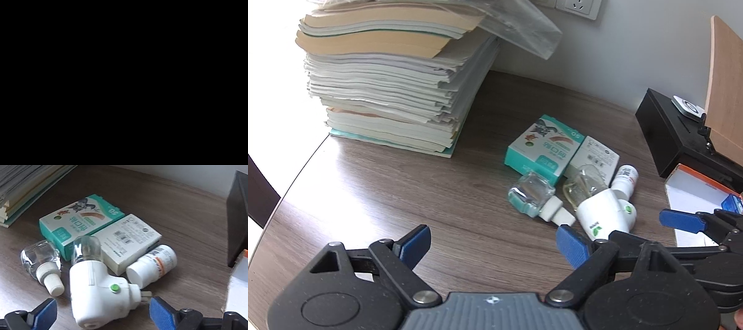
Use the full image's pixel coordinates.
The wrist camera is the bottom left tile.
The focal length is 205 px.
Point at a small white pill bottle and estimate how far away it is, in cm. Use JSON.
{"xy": [152, 266], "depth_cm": 22.2}
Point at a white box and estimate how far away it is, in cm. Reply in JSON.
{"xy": [129, 240], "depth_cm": 25.5}
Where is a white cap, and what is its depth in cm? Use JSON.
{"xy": [49, 275], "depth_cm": 22.2}
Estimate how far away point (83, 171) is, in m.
0.447
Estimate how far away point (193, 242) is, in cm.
28.9
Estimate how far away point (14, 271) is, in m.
0.258
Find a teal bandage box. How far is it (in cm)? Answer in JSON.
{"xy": [80, 222], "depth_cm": 27.1}
